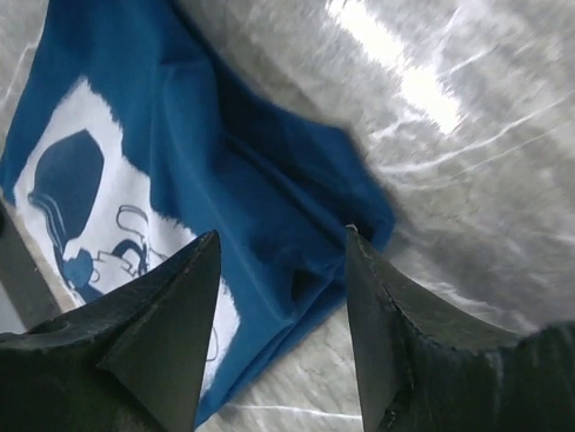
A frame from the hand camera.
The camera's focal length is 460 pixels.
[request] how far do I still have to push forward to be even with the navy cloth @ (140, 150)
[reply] The approach depth from the fingertips to the navy cloth @ (140, 150) is about 73 mm.
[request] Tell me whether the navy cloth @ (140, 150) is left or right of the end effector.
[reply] Relative to my fingers, the navy cloth @ (140, 150) is on my left.
